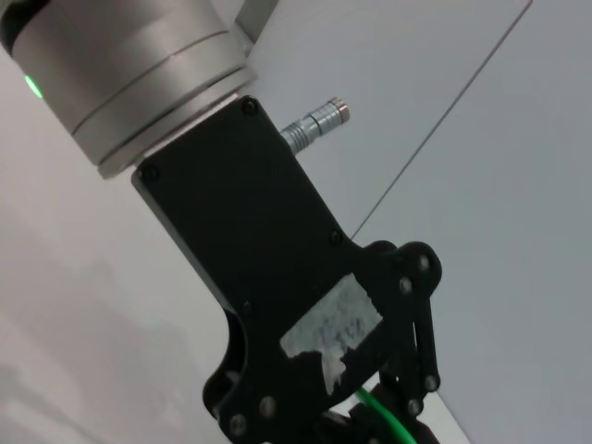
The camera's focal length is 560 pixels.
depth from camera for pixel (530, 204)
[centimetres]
45 cm.
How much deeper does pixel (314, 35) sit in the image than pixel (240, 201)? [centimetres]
57 cm.
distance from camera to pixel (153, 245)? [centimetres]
39 cm.
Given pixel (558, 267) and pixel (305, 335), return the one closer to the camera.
Pixel (305, 335).
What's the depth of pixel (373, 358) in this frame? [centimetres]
16 cm.
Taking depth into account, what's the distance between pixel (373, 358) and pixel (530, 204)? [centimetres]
34 cm.
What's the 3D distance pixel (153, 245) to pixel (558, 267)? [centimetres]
30 cm.
